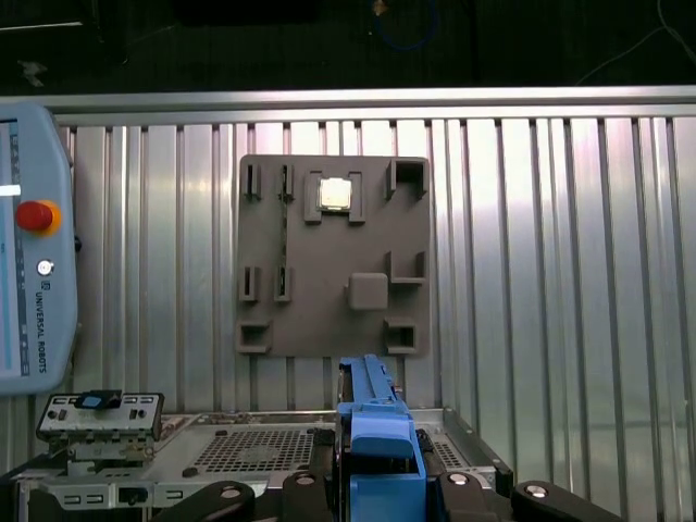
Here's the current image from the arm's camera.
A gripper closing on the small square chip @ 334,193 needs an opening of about 3 cm.
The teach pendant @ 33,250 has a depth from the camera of 42 cm.
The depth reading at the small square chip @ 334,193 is 45 cm.
